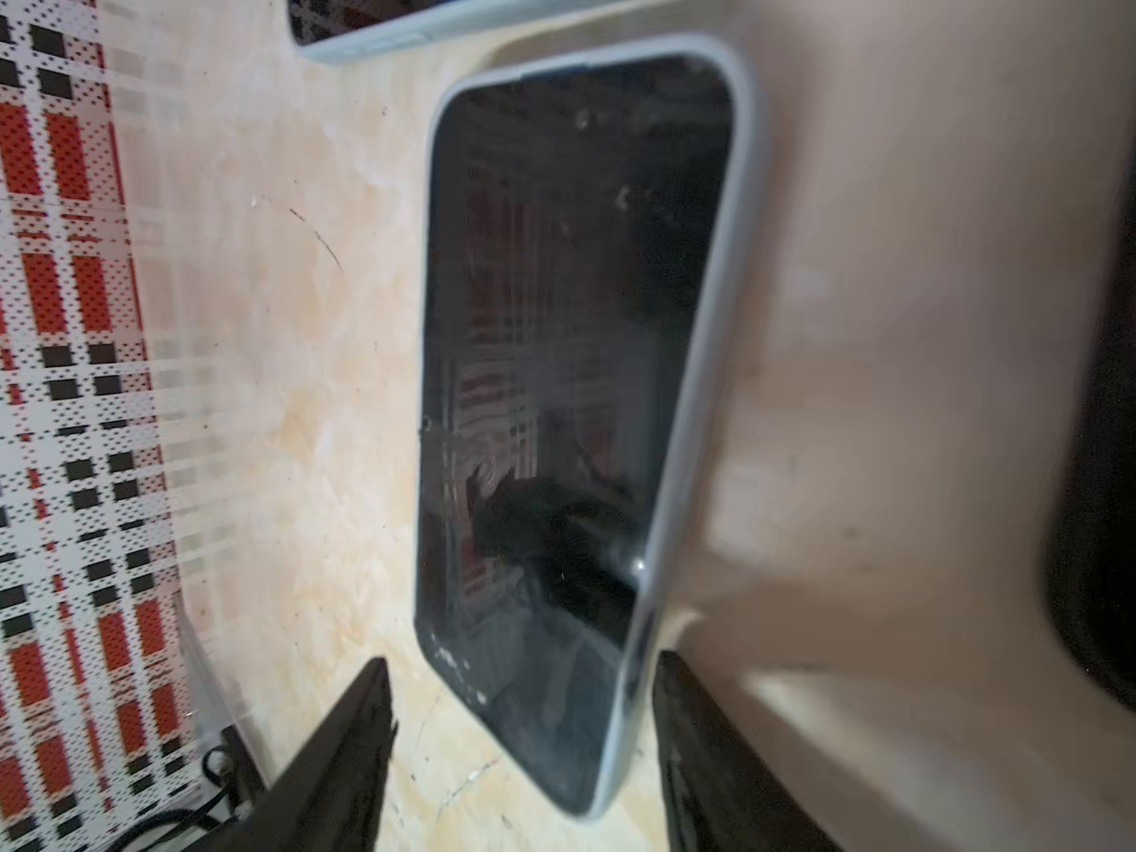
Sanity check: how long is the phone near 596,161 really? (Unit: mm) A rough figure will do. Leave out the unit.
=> 148
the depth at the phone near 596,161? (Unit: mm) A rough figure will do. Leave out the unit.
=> 81
